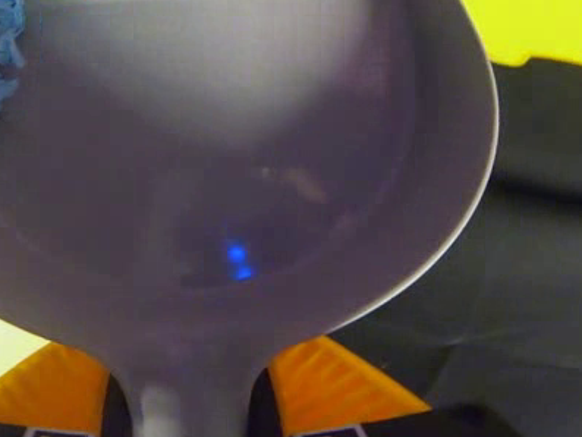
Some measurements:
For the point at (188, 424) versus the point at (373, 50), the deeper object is the point at (373, 50).
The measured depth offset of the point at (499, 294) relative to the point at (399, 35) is 48.6 centimetres.
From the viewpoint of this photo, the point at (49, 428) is 7.6 centimetres away.
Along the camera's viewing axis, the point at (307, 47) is 16.6 centimetres out.
